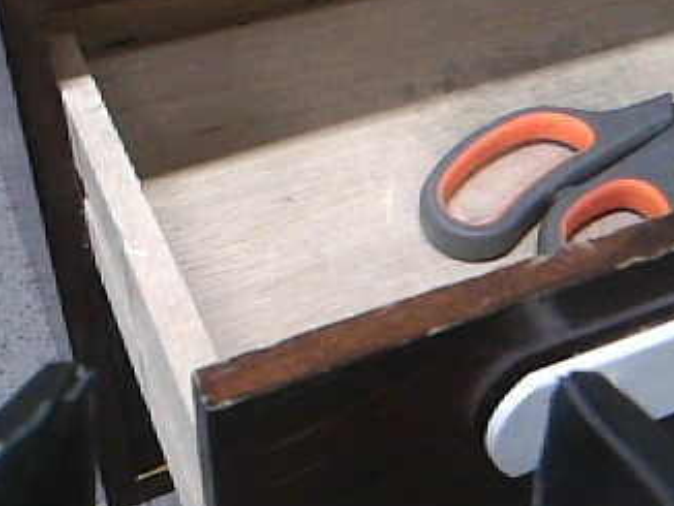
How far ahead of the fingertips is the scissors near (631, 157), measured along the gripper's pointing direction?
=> Around 188 millimetres to go.
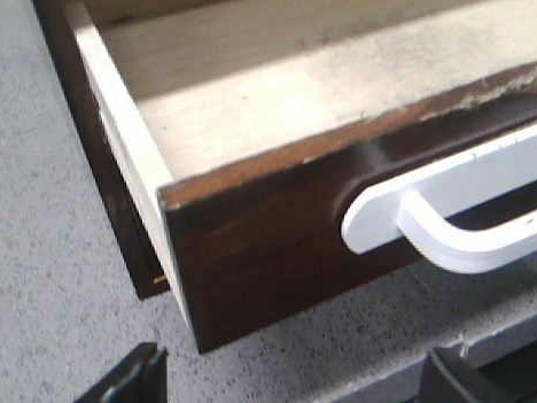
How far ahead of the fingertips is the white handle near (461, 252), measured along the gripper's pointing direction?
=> Around 60 millimetres to go.
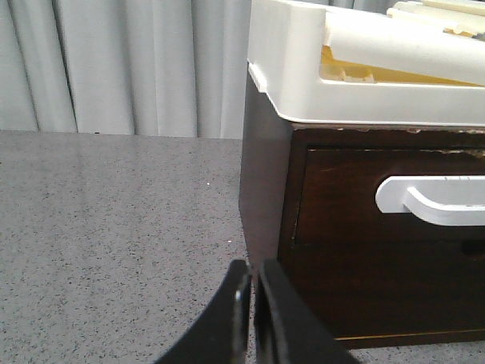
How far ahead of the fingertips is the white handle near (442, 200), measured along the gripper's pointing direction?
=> Around 164 millimetres to go.
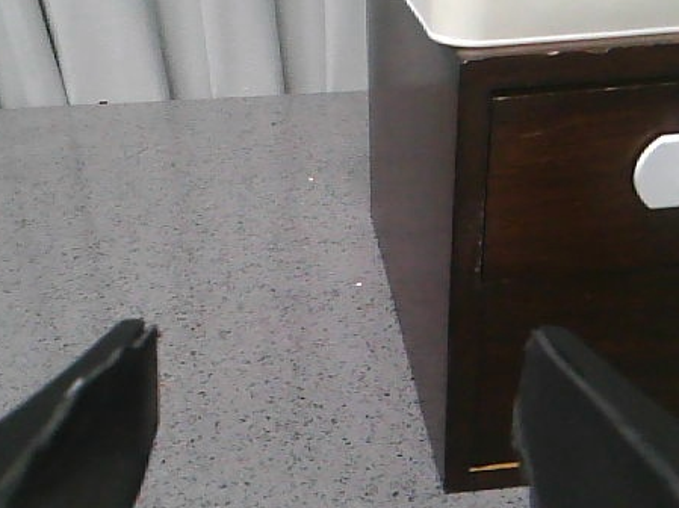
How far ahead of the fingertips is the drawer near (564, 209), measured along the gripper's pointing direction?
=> Around 160 millimetres to go.
